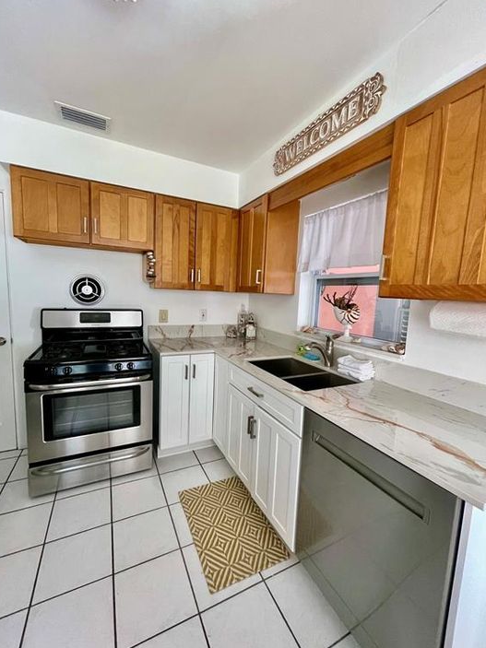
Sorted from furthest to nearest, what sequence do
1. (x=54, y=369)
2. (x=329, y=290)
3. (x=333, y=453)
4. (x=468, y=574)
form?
(x=329, y=290)
(x=54, y=369)
(x=333, y=453)
(x=468, y=574)

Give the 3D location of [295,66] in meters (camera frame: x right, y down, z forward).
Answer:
(0.26, -1.27, 1.36)

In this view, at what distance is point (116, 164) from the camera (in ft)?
6.91

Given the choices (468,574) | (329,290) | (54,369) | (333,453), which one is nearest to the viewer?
(468,574)

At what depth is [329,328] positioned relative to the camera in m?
2.18

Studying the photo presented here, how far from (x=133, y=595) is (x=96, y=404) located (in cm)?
109

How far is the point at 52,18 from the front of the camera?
1164 mm

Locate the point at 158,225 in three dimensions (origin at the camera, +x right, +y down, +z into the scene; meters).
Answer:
(-0.70, -0.81, 2.26)

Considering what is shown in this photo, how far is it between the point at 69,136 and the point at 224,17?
142 cm

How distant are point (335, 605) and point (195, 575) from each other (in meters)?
0.66

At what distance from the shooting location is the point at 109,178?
6.85ft

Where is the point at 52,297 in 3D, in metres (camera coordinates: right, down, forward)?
(-1.58, -0.22, 2.26)

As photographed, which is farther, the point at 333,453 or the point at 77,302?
the point at 77,302

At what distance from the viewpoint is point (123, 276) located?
2466mm

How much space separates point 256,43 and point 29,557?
9.00 ft

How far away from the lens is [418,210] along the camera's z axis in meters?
1.13

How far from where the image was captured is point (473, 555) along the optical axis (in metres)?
0.75

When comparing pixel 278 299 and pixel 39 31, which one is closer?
pixel 39 31

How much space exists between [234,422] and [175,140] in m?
2.14

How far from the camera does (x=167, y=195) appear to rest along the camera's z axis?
229 cm

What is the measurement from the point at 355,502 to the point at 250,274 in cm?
179

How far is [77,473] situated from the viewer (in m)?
1.87
